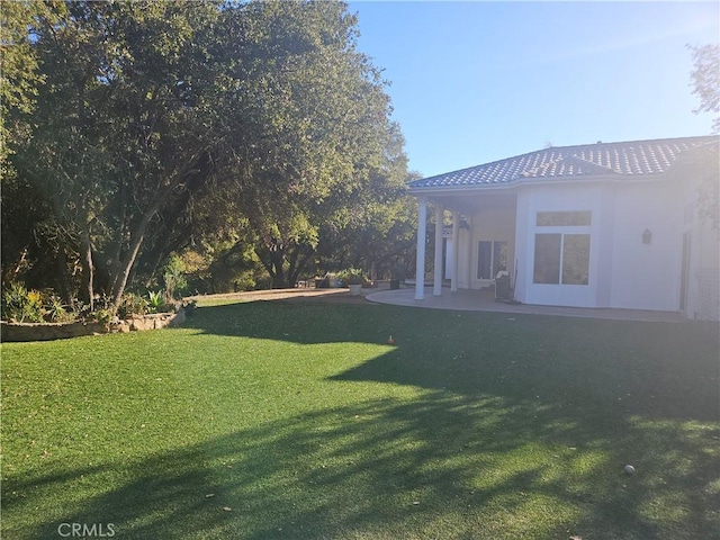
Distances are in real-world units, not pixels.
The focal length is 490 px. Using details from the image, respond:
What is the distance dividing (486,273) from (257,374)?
727 inches

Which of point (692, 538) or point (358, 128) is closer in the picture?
point (692, 538)

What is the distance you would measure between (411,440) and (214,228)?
541 inches

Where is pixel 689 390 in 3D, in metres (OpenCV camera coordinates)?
(4.11, 1.51, 6.06)

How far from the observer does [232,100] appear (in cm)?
970

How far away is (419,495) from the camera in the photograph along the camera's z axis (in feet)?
11.1

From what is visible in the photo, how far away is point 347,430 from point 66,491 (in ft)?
7.51

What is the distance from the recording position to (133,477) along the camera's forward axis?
3641 millimetres

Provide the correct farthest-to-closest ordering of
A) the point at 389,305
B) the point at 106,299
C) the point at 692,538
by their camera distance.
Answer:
1. the point at 389,305
2. the point at 106,299
3. the point at 692,538

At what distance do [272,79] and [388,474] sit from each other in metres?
8.48

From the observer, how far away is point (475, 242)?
23641mm

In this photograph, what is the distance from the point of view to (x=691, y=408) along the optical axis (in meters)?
5.44

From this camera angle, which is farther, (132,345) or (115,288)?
(115,288)

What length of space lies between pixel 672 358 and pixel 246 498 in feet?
23.5

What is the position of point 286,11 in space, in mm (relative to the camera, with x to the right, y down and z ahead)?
(-1547, -5419, 10195)

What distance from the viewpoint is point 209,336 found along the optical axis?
10023mm

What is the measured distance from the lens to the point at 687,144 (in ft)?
53.7

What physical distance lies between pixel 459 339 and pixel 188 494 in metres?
6.83

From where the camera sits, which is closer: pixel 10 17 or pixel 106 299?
pixel 10 17

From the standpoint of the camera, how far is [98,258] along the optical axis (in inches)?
510

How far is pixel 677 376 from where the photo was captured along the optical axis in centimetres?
669

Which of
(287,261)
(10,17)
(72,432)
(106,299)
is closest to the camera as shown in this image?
(72,432)

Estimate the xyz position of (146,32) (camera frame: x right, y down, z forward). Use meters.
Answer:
(-4.06, -4.53, 9.24)
